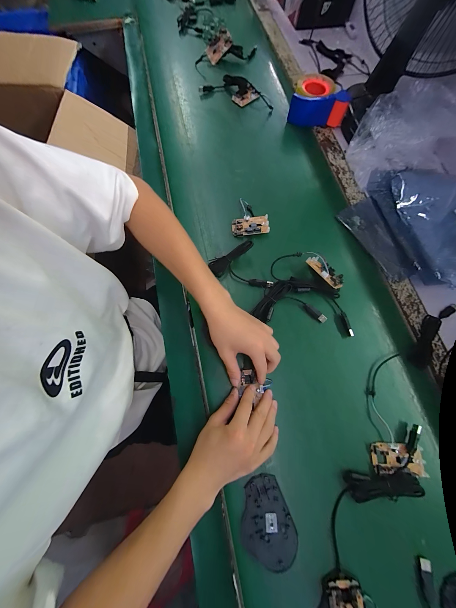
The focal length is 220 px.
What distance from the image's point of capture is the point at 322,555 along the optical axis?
320 millimetres

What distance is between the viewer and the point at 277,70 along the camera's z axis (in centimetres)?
69.6

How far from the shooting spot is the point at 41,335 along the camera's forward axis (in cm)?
21.5

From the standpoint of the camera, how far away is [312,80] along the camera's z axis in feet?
1.921

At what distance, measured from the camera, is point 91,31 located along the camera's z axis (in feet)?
2.662

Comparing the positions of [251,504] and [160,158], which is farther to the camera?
[160,158]

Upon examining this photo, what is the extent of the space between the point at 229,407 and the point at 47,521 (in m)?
0.238

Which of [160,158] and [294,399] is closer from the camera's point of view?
[294,399]

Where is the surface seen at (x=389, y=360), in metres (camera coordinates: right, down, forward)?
(0.298, 0.105, 0.399)

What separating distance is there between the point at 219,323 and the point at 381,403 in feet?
1.051

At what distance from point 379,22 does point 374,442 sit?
77.4cm

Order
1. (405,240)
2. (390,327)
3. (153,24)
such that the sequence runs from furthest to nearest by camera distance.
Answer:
(153,24) → (405,240) → (390,327)

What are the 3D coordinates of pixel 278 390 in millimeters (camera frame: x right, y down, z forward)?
(91, 154, 387)

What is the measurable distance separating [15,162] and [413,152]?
0.736 metres

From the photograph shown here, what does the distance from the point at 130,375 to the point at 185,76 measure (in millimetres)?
894

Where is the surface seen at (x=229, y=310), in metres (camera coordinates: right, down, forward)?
(0.002, 0.011, 0.333)

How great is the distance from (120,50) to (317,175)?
95.4 centimetres

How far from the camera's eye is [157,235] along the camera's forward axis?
0.335 meters

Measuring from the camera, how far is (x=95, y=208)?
0.876 feet

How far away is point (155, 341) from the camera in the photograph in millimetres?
541

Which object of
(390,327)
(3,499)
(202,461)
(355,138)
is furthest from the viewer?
(355,138)

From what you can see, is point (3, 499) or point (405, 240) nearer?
point (3, 499)

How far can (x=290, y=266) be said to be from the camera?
459 mm
